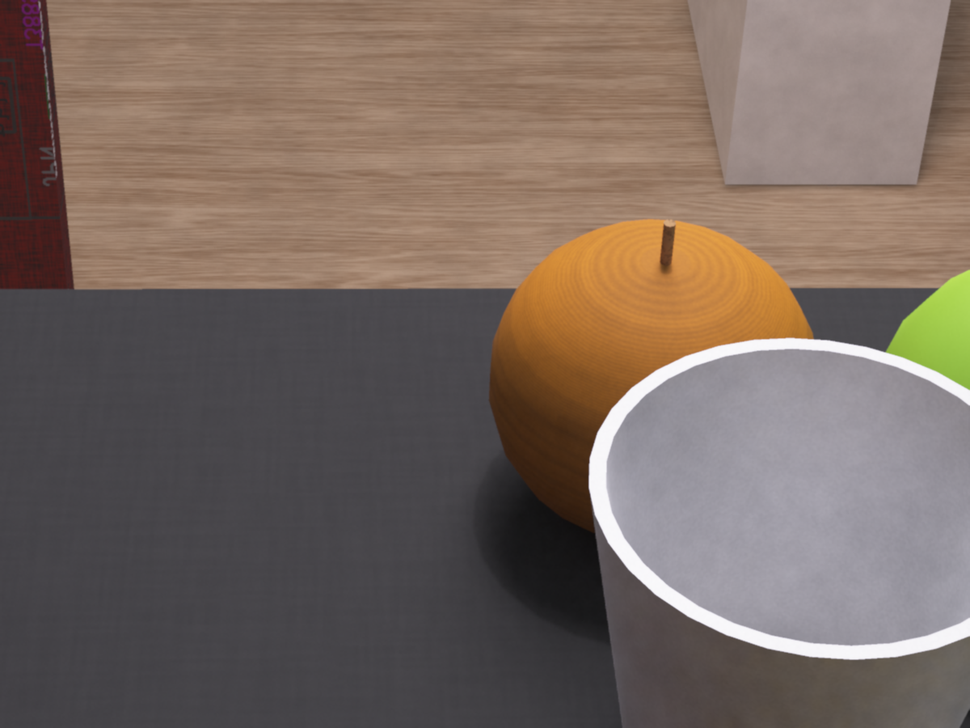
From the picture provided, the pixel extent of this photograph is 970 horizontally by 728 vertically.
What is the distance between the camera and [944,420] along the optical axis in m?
0.464

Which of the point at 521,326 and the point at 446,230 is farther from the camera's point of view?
the point at 446,230

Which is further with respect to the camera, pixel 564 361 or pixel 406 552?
pixel 406 552

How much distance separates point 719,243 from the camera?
0.516 m

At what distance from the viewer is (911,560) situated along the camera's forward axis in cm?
48.0

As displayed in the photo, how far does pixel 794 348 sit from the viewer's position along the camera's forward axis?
18.47 inches

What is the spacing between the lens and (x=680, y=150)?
6.630ft

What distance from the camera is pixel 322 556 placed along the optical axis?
53.0 cm

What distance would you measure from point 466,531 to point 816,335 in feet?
0.365

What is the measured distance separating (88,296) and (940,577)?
0.230 m

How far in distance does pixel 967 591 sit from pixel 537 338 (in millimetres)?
103

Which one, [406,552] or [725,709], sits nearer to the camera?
[725,709]

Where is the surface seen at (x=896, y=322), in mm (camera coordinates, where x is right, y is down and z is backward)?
(102, -10, -598)

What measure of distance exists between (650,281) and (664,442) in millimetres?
47

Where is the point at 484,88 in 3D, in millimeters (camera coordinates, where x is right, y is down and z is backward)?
(0, -236, -2080)

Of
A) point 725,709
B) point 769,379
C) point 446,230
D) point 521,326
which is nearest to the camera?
point 725,709

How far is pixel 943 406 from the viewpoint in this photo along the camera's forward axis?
463 millimetres

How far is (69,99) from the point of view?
2.045 m

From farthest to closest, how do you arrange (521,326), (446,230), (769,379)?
(446,230) → (521,326) → (769,379)

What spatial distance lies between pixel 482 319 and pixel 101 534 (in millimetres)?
114

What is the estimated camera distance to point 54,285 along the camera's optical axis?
1.756m

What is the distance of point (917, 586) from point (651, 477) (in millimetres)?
59

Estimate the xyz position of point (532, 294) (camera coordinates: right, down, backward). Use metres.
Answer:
(0.010, -0.015, -0.514)
